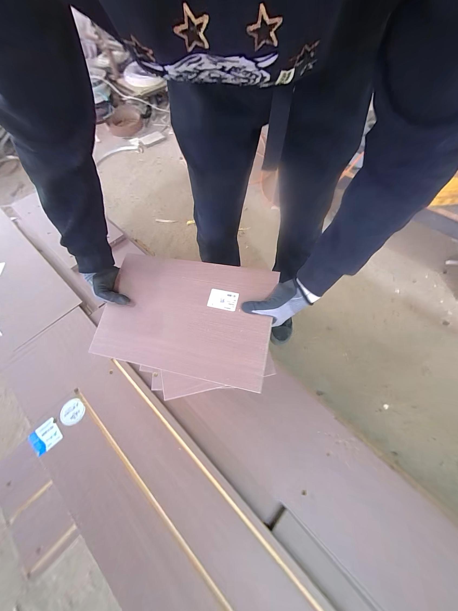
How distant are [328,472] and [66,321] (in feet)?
2.762

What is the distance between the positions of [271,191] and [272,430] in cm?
124.8

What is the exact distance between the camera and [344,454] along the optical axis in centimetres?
52.6

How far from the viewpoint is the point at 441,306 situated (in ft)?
3.390

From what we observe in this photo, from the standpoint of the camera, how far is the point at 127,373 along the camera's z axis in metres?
0.591

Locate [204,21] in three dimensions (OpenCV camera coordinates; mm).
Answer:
(-20, -224, 170)

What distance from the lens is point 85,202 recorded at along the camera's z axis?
0.422 m

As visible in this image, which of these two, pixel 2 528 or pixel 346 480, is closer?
pixel 346 480

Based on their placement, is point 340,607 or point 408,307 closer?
point 340,607

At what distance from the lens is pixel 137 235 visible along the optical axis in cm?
127.7

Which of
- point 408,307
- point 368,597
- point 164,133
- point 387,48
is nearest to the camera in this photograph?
point 387,48

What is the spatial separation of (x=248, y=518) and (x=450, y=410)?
2.868ft

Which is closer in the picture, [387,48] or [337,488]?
[387,48]

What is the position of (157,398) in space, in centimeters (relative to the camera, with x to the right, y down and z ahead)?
(-18.2, 23.8, 55.3)

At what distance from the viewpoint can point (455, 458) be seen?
0.739 metres

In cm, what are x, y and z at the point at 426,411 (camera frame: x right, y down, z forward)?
(74.1, 39.8, 81.2)

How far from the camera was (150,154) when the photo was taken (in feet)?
5.586

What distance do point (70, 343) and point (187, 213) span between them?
3.423 ft

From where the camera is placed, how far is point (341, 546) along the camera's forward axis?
0.436 meters

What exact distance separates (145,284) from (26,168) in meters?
0.267

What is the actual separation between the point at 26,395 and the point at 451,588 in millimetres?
1017

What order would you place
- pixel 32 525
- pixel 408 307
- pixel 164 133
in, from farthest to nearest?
pixel 164 133 → pixel 408 307 → pixel 32 525

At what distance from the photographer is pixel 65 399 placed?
568mm
